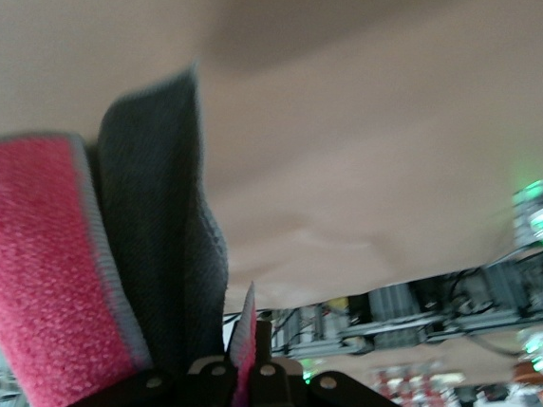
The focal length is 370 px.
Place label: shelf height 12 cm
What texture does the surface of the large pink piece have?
Fuzzy and bumpy, like terry cloth
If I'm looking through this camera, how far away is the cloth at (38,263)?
13.9 cm.
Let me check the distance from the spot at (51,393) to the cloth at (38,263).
4.7 cm.
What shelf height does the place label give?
12 cm
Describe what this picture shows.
Pink and dark grey fabric pieces stand up at a black gripper in front of a plain beige surface, with blurry equipment and green lights in the background.
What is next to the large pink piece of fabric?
A dark grey piece of fabric is next to it.
